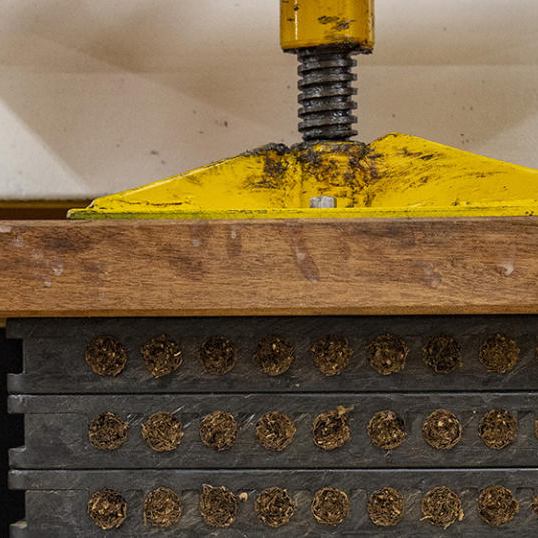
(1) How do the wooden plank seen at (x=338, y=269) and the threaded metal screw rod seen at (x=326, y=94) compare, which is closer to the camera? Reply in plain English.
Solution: The wooden plank, I think.
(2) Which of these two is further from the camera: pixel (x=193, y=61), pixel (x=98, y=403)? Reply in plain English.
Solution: Pixel (x=193, y=61) is more distant.
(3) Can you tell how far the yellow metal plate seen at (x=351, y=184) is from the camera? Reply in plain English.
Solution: Approximately 0.570 m.
